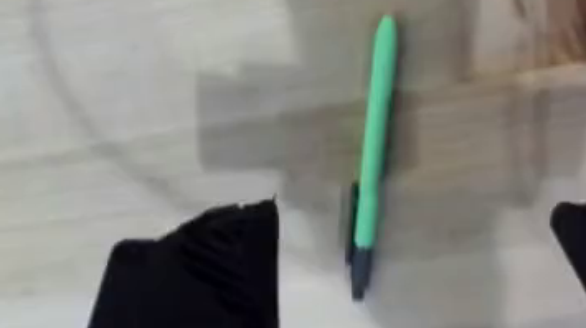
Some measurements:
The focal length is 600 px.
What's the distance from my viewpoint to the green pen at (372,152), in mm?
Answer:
291 millimeters.
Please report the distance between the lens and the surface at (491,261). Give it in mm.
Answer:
Close to 318 millimeters.
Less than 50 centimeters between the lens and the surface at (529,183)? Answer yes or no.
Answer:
yes
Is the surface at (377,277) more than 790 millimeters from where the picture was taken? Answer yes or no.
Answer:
no
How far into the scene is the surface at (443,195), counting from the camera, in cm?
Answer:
Roughly 30.6 centimeters.
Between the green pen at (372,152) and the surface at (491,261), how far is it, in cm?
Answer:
Estimated: 9.1 centimeters.
